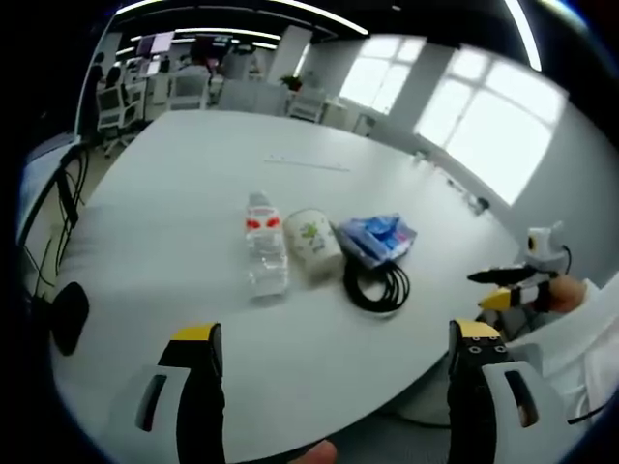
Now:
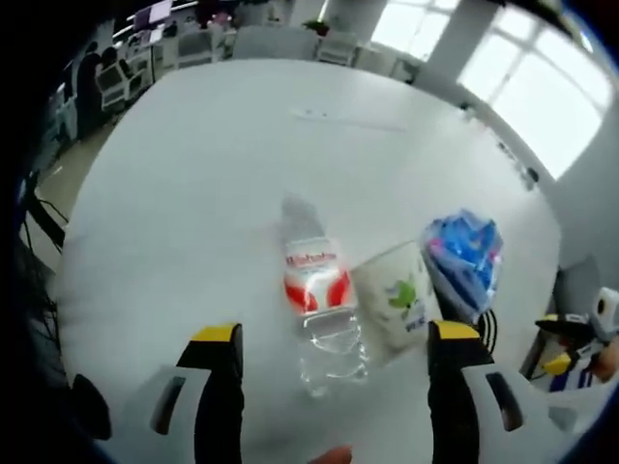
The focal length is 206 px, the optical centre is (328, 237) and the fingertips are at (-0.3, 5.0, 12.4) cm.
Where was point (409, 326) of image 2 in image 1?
[315, 249]
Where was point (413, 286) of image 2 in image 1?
[316, 227]
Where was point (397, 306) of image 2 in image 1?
[307, 237]
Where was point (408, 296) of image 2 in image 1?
[313, 231]
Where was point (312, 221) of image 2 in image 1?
[264, 199]
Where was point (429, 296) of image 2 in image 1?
[329, 236]
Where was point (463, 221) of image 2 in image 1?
[377, 219]
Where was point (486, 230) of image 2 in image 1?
[393, 220]
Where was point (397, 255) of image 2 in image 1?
[308, 213]
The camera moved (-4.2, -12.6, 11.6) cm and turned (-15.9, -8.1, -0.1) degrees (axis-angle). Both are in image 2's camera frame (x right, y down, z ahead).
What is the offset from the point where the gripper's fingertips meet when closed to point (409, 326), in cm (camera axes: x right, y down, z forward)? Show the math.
Same point in image 1: (315, 249)
Lens distortion: too large to triangulate
Depth ≈ 14.4 cm
Right of the camera ≈ 6.4 cm
Down from the camera ≈ 7.0 cm
From the fingertips = (right, down, depth) − fingertips = (6.4, 7.0, 14.4) − (-0.3, 5.0, 12.4) = (6.7, 2.0, 2.0) cm
Between the fingers? no
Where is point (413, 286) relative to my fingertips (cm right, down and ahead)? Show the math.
Same point in image 1: (316, 227)
Lens distortion: small
Corrected for the turn = (316, 227) rotated by (15.9, 8.1, 0.1) degrees = (346, 167)
Disparity in y = 167 − 286 = -119 px
Pixels from centre = 167 − 237 = -70 px
Depth = (focal length × move down − pixels from centre × move ahead) ÷ disparity = (206 × (-12.6) − (-70) × 11.6) ÷ (-119) = (-2595.6 − (-812)) ÷ (-119) = -1783.6 ÷ (-119) = 15.0 cm
Right of the camera ≈ 6.7 cm
Down from the camera ≈ 3.9 cm
From the fingertips = (right, down, depth) − fingertips = (6.7, 3.9, 15.0) − (-0.3, 5.0, 12.4) = (7.0, -1.1, 2.6) cm
Between the fingers? no
